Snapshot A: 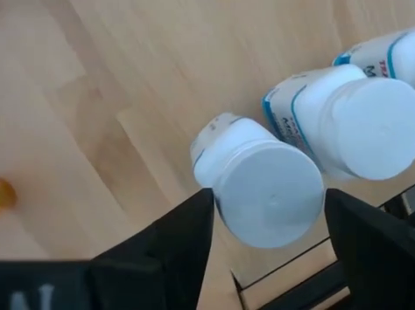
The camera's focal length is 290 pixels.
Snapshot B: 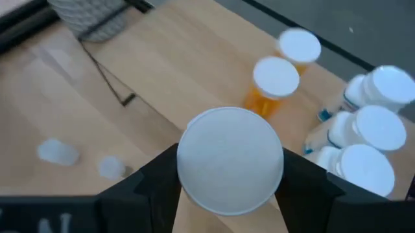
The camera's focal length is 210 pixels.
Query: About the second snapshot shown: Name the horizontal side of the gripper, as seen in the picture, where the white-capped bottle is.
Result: right
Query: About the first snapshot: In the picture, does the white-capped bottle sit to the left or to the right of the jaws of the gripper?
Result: right
